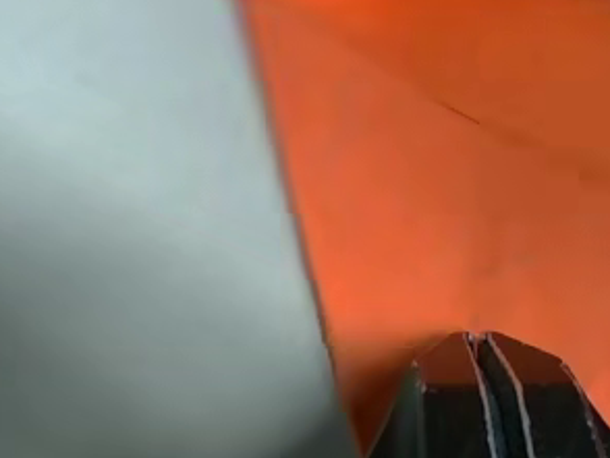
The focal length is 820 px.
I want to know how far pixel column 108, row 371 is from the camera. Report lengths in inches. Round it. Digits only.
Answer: 4
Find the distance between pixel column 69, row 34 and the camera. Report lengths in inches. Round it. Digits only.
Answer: 5
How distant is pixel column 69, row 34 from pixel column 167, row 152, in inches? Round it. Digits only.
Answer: 1
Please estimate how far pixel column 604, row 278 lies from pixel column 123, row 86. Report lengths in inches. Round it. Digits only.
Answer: 3
